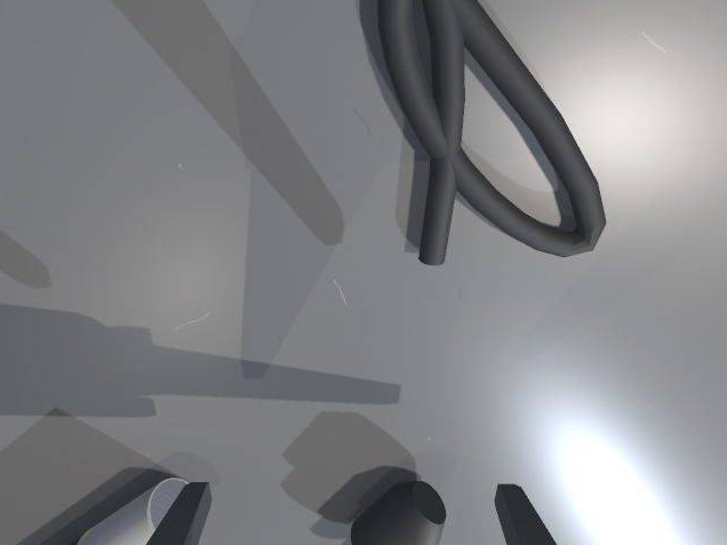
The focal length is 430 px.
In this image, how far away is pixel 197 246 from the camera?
0.104 m

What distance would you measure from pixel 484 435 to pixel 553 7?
0.125 m

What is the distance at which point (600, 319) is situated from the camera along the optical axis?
0.413 ft

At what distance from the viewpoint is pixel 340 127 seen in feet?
0.307

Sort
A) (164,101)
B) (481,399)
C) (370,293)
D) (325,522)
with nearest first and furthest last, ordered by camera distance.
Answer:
(164,101), (370,293), (481,399), (325,522)

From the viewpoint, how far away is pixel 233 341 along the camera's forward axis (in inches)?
4.68

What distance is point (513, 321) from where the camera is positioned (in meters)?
0.124

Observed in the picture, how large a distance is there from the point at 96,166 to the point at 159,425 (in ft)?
0.265

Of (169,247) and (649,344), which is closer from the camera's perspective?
(169,247)

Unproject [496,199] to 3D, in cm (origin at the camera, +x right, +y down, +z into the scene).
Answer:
(3.1, -1.7, 9.8)

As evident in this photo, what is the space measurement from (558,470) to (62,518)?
179 mm

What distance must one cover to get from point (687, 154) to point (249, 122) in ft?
0.339

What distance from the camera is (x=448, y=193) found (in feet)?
0.315

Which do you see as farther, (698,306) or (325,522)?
(325,522)

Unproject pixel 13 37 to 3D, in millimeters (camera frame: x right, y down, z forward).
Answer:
(-66, -45, 81)

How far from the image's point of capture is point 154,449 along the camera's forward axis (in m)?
0.137

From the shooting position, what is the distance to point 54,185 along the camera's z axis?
94 millimetres
